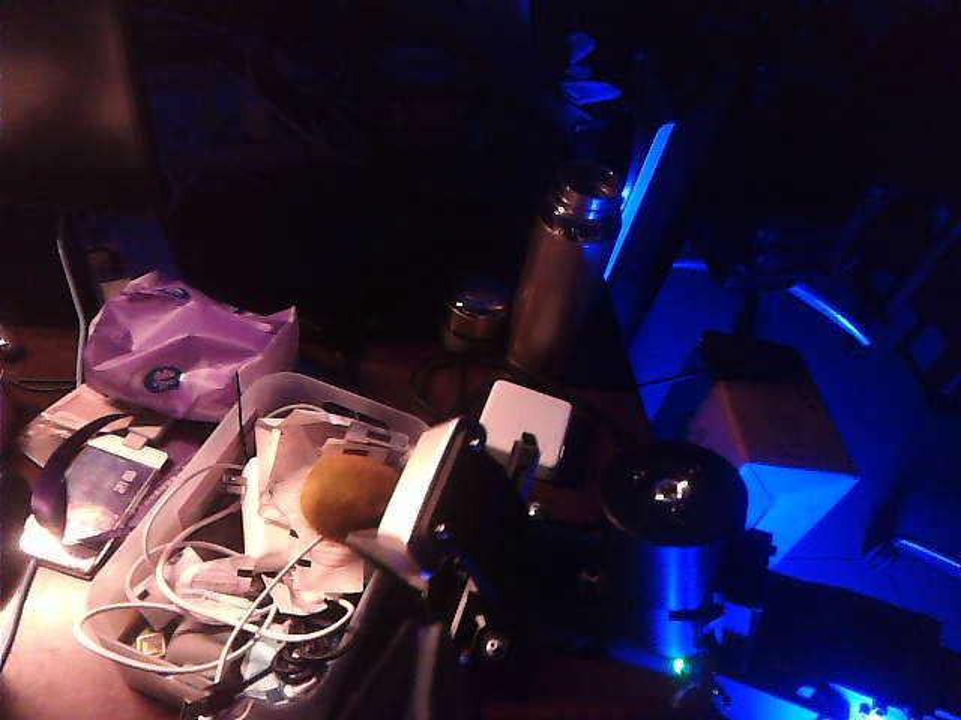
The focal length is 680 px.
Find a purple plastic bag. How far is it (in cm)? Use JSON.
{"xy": [168, 348], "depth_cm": 53.0}
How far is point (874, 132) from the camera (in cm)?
169.9
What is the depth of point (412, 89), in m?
0.881
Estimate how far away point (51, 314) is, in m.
0.638
